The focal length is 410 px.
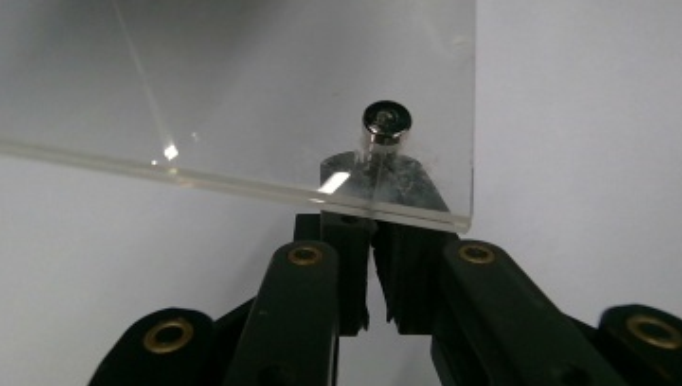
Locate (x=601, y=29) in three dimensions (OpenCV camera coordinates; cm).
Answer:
(10.4, -6.5, 16.3)

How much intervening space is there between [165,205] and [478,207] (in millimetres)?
103

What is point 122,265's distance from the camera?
12.9 centimetres

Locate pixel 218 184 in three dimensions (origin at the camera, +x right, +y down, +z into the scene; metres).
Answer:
(-0.041, -0.003, 0.139)

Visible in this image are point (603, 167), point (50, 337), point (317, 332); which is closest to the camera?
point (317, 332)

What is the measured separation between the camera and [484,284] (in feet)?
0.23

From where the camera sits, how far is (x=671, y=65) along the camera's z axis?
6.16 inches

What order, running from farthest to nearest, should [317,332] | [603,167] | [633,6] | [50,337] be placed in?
[633,6] > [603,167] > [50,337] > [317,332]

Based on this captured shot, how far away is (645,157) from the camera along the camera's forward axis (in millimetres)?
142

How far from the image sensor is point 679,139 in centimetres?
14.5

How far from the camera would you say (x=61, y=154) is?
14.4cm

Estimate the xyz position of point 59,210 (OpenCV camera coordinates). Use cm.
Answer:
(-9.4, 0.6, 13.6)

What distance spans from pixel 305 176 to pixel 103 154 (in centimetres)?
7.4

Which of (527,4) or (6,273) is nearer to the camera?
(6,273)

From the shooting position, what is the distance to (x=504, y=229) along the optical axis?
0.435ft

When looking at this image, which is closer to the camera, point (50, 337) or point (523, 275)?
point (523, 275)

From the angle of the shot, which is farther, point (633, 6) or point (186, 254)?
point (633, 6)

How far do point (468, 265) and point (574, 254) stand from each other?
0.07 m

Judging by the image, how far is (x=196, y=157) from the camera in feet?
0.47

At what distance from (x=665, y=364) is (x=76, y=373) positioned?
0.14 m

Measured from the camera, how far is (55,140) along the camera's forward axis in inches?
5.73

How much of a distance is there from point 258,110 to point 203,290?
65 millimetres

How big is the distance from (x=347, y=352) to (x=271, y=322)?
0.216 ft
